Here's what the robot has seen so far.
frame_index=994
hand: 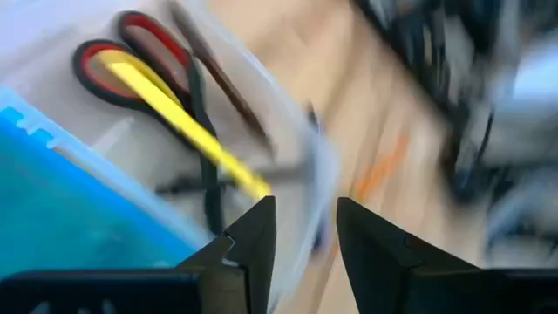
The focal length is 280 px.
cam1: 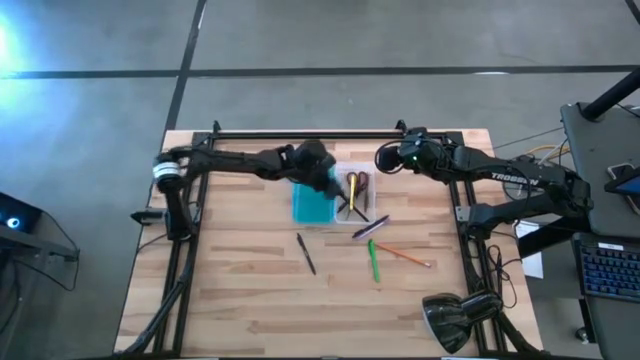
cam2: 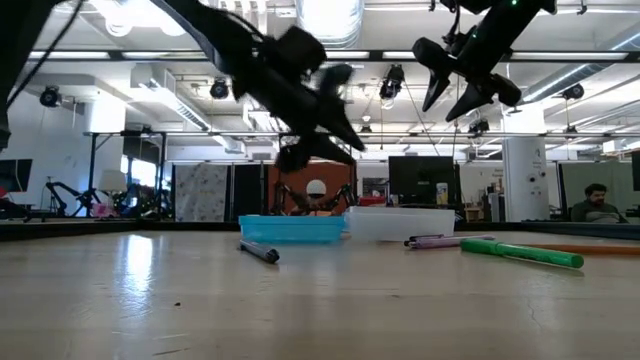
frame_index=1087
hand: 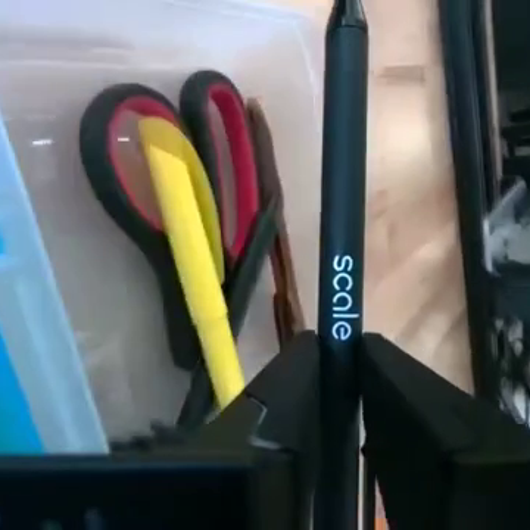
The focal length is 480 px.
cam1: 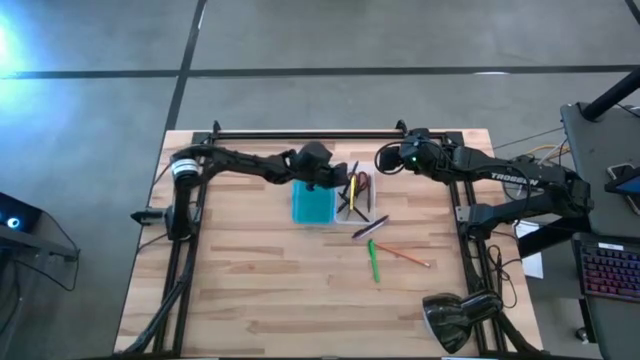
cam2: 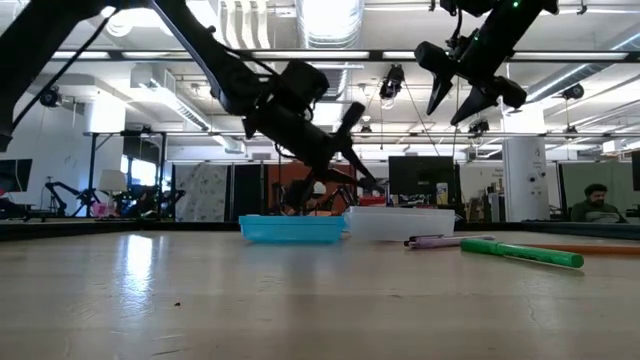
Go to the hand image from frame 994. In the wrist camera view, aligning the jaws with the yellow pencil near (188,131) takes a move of 7cm left and 1cm up.
